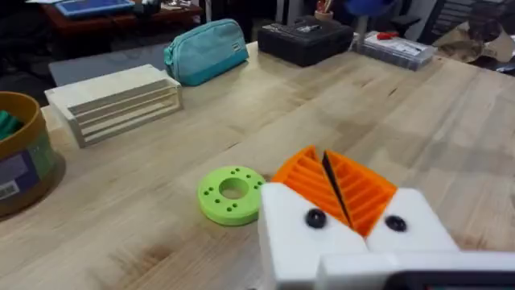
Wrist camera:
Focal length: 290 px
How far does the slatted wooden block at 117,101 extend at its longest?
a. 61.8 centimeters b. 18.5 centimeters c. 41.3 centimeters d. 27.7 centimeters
b. 18.5 centimeters
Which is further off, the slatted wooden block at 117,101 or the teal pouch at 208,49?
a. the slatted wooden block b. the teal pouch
b. the teal pouch
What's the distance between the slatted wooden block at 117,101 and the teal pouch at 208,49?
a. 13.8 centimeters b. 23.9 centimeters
b. 23.9 centimeters
